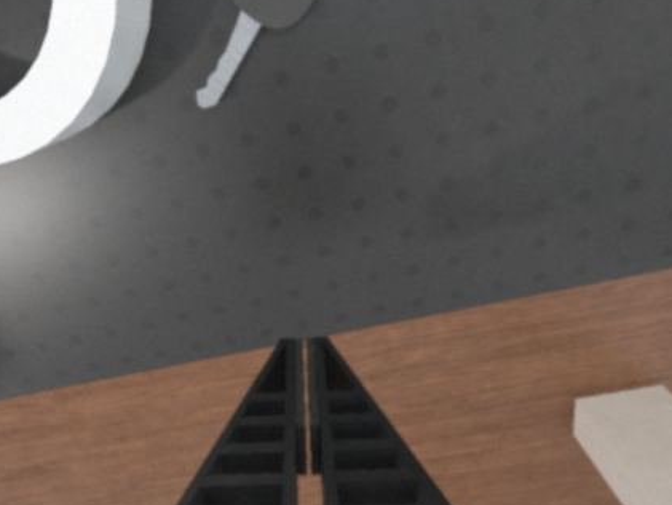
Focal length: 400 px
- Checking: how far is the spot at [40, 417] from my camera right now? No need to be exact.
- 5 feet
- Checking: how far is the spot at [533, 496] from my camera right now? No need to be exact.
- 6 feet
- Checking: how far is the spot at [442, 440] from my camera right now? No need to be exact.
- 5 feet
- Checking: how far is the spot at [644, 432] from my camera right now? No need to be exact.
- 5 feet
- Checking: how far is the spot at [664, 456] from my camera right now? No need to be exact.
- 4 feet
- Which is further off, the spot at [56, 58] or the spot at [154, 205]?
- the spot at [154, 205]
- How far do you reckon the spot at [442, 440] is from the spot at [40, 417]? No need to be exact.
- 5 feet
